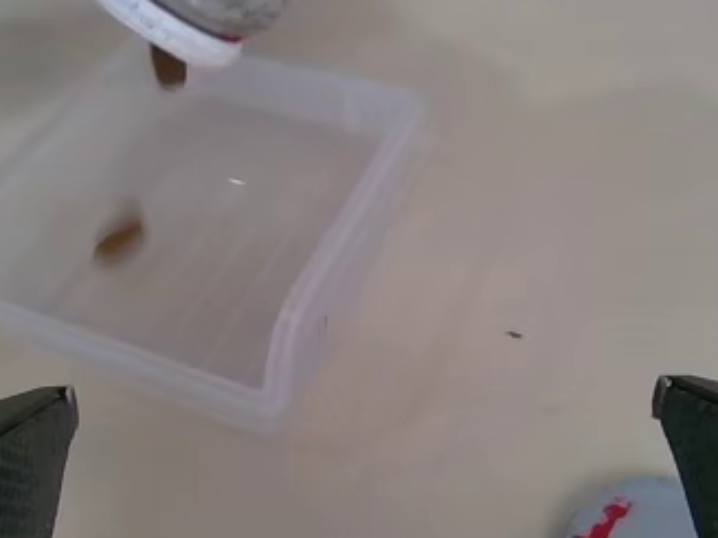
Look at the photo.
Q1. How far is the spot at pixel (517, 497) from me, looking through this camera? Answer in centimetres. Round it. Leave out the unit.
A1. 23

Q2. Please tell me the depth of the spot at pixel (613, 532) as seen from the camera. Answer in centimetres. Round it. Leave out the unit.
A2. 21

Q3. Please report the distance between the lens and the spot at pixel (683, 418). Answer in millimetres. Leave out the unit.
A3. 100

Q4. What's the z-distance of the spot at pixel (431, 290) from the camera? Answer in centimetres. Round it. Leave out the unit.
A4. 28

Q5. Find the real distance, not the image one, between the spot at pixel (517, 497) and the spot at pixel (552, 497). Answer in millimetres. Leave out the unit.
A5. 9

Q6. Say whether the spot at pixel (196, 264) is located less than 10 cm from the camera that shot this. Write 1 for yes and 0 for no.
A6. 0

